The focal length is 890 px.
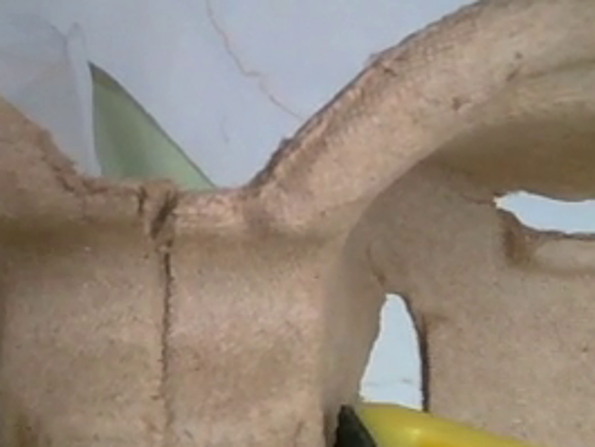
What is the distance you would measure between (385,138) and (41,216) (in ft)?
0.091

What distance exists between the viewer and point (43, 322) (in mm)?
73

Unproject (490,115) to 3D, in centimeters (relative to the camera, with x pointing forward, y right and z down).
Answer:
(7.5, 1.5, -0.9)

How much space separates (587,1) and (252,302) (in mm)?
35

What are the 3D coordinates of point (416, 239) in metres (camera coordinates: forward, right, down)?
(0.110, 0.014, 0.002)

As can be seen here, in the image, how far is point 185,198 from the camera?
0.070 meters

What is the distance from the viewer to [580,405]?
117mm

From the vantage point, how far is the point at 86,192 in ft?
0.228

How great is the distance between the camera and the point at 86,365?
73mm

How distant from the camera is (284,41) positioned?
0.518 meters

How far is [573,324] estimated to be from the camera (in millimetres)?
115

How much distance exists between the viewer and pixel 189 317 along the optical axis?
0.072m

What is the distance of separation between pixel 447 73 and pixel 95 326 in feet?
0.113

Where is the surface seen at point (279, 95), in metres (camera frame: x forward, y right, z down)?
(0.509, -0.011, -0.074)

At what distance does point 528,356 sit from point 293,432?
0.047 m

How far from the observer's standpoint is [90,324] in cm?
7.2
